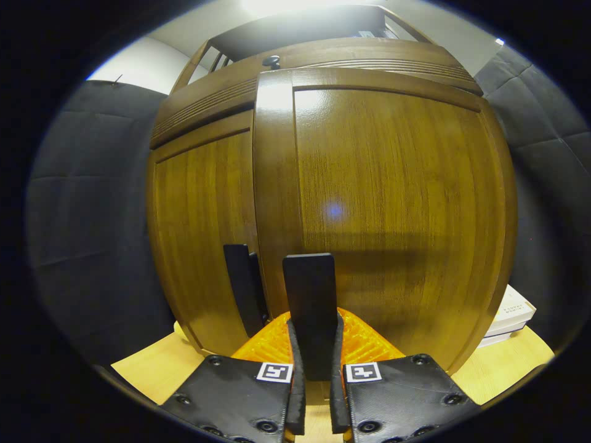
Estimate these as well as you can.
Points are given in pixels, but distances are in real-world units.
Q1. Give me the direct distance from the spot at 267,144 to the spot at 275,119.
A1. 0.032m.

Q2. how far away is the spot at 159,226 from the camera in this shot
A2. 0.288m.

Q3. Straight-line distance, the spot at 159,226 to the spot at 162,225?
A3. 0.009m.

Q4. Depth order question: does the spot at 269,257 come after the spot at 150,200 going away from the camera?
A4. No.

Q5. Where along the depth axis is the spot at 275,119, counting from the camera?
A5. 0.182m.

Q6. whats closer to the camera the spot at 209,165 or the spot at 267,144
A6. The spot at 267,144.

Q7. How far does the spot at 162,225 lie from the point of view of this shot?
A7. 0.285m.

